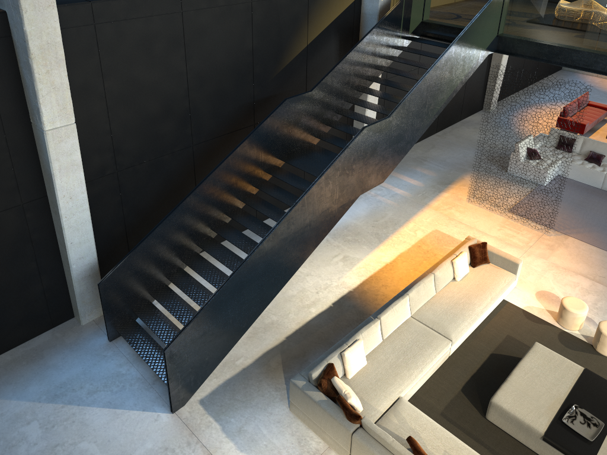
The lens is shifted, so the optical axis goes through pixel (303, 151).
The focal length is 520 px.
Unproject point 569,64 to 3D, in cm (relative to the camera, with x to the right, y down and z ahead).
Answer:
(489, -160, 954)

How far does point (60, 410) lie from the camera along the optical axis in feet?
22.5

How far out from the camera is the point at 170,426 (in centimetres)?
669

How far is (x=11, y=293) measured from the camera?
7489 millimetres

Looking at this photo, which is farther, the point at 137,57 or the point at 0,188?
the point at 137,57

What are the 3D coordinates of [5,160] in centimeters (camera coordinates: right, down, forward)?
(-392, 12, 683)

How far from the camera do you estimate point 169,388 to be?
263 inches

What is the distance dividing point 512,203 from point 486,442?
251 inches

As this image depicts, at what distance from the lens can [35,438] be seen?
651cm

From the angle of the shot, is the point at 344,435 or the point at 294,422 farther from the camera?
the point at 294,422

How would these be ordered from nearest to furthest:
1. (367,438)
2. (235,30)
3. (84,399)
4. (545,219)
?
1. (367,438)
2. (84,399)
3. (235,30)
4. (545,219)

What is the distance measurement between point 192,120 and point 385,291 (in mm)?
4463

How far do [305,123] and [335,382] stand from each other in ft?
15.2

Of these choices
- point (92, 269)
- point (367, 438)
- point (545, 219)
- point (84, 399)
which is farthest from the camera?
point (545, 219)

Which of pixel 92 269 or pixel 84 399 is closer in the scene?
pixel 84 399

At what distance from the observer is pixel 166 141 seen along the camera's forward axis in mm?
8580

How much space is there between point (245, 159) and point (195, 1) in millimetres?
2665

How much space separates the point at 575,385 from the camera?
22.6 ft

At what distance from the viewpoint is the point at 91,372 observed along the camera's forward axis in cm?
743

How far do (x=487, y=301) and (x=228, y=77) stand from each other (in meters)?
5.71

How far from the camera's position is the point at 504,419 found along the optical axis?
21.7 ft

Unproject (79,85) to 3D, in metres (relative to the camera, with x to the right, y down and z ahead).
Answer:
(-3.11, -0.92, 7.23)

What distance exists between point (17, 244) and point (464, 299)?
679cm
